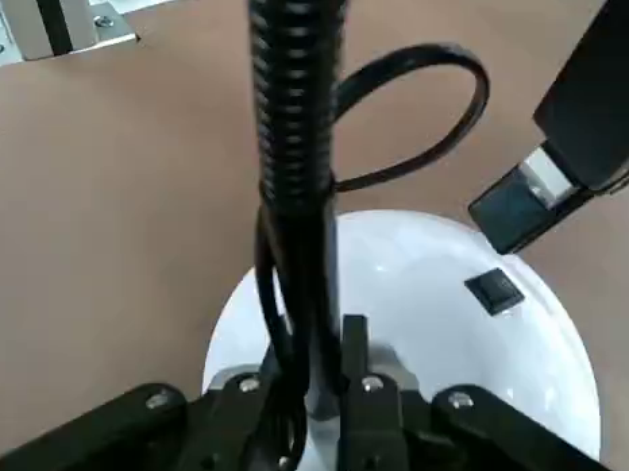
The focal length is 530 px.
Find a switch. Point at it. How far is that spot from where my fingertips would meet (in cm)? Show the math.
Where the fingertips would meet: pixel (325, 344), depth ≈ 15.6 cm
Switch: pixel (496, 293), depth ≈ 20.4 cm
Forward = object depth - fingertip depth = 20.4 - 15.6 = 4.8 cm
Right of the fingertips ≈ 6.4 cm
Down from the fingertips ≈ -0.4 cm
Straight-line distance = sqrt(forward^2 + right^2 + down^2) = sqrt(4.8^2 + 6.4^2 + (-0.4)^2) = 8.0 cm
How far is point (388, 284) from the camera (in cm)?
20.5
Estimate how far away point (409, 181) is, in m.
0.27
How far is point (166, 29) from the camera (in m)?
0.32
